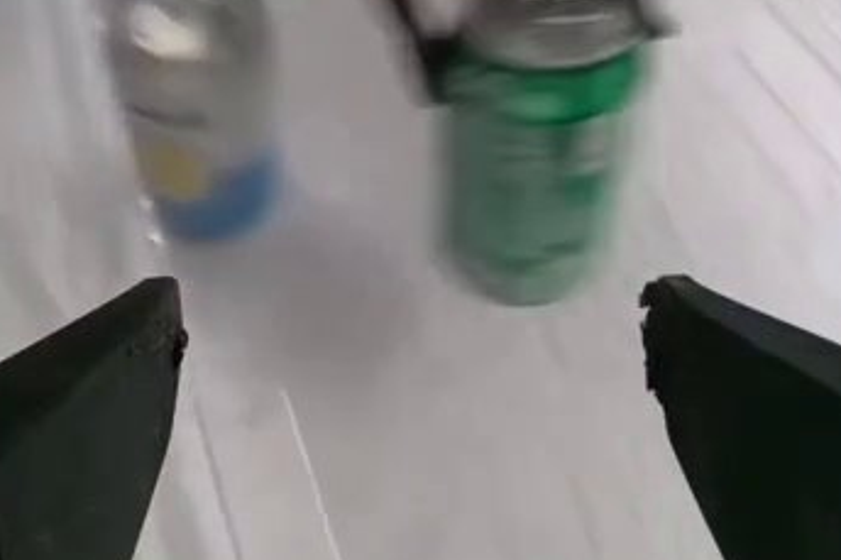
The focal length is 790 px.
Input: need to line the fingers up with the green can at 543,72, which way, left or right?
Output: Right
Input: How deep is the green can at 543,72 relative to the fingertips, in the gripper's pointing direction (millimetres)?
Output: Approximately 127 millimetres
